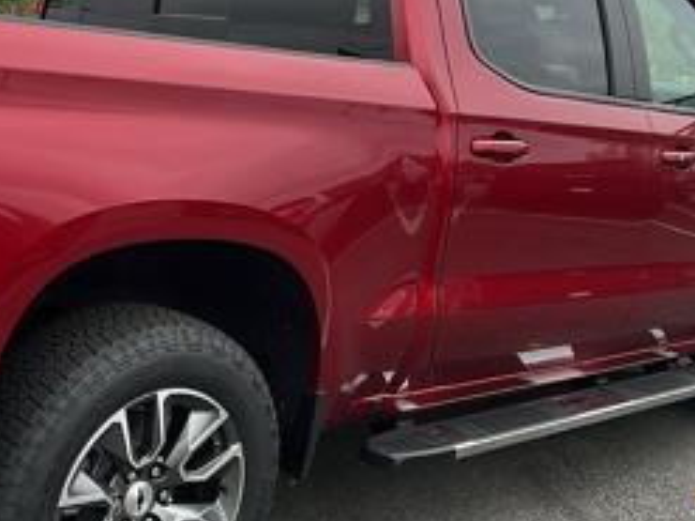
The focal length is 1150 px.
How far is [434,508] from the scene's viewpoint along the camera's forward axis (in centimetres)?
384

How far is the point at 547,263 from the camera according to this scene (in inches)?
138

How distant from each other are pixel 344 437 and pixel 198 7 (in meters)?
1.72

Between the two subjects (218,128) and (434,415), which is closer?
(218,128)

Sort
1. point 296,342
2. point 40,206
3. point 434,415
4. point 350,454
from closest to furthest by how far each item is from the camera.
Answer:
1. point 40,206
2. point 296,342
3. point 434,415
4. point 350,454

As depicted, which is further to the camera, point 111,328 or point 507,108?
point 507,108

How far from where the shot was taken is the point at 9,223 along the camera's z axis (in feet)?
6.86

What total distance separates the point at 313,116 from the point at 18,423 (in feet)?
3.30

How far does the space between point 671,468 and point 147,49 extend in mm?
2980

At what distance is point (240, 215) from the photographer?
255 centimetres

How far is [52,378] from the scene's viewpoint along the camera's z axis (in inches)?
89.6

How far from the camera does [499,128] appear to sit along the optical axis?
127 inches

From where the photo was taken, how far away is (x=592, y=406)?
12.5 ft

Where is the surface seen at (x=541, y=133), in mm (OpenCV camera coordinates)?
(526, -352, 3355)

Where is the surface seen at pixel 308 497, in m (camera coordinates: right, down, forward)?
(-0.13, 0.77, 3.77)

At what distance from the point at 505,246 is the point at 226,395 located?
107cm

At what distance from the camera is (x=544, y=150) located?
3.37m

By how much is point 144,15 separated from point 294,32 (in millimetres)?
686

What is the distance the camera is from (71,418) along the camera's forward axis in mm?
2263

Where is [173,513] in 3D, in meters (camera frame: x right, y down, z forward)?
(-0.40, 0.58, 2.58)

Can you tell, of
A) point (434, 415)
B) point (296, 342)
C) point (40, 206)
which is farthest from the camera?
point (434, 415)

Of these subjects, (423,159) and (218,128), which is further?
(423,159)

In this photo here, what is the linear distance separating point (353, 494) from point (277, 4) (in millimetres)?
1613
